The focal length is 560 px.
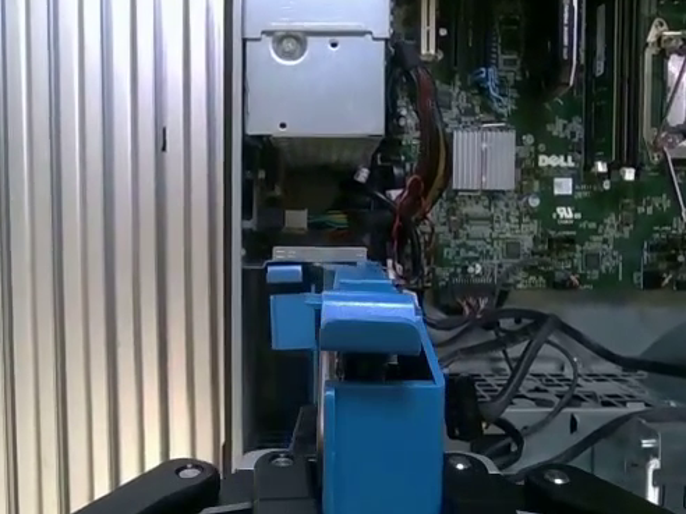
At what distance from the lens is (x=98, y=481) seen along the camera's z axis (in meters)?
0.40

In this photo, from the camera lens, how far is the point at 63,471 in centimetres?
39.5

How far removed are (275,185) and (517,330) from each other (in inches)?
8.83

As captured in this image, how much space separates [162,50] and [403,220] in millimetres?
221

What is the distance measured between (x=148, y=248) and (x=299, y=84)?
0.21 m

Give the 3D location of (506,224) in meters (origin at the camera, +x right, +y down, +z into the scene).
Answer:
(0.116, -0.023, 0.399)

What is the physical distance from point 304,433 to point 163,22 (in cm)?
35.6

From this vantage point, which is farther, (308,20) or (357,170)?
(357,170)

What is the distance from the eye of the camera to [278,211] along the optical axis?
0.926 feet

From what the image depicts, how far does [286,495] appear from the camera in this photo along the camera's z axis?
0.10 meters

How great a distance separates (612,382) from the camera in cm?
37.4

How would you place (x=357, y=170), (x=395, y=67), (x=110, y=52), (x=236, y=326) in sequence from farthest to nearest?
(x=110, y=52)
(x=357, y=170)
(x=395, y=67)
(x=236, y=326)

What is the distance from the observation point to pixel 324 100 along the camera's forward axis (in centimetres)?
24.6

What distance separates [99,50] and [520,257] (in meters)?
0.34

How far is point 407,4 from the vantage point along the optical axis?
384mm

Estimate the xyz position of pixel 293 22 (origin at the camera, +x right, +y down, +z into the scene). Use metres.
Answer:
(-0.022, -0.103, 0.242)

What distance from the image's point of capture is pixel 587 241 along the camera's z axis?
1.330ft

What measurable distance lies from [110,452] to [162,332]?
3.81 inches

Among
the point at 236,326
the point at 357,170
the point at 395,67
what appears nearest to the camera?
the point at 236,326

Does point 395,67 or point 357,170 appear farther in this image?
point 357,170

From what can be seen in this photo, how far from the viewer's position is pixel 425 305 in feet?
1.32

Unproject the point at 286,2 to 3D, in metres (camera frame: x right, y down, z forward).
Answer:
(-0.025, -0.113, 0.242)

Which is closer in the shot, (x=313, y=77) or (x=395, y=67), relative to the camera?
(x=313, y=77)
